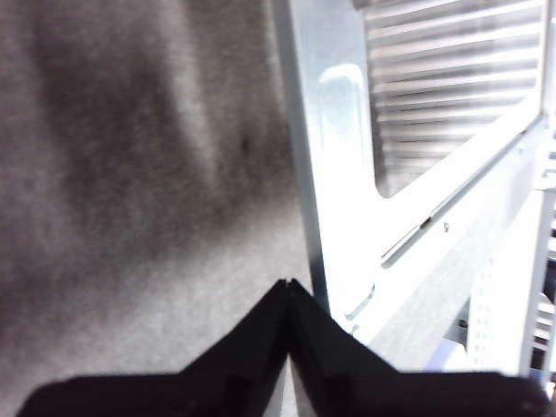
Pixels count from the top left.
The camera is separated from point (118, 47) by 11 cm.
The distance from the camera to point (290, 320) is 11 cm.
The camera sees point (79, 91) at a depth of 10 cm.
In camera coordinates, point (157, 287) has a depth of 13 cm.
